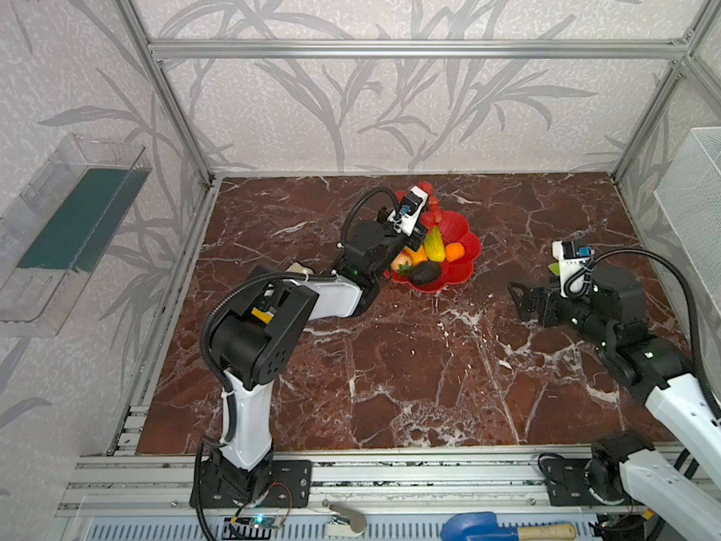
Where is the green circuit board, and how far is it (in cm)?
(260, 527), 72.8 cm
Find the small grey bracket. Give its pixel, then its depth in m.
(343, 521), 0.717 m
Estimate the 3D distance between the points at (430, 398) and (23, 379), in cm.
67.8
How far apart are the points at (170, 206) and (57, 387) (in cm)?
48.2
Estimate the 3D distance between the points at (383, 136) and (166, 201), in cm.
57.8
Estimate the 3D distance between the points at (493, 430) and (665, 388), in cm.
37.8
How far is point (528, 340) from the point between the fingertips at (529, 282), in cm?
19.4
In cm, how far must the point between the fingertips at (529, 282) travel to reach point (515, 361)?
20.2
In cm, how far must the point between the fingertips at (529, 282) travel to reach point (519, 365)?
20.9
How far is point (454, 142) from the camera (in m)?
1.204
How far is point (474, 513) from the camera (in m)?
0.732
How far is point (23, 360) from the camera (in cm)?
67.1
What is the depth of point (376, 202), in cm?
118.5
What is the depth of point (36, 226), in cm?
68.9
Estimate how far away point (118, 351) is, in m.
0.900
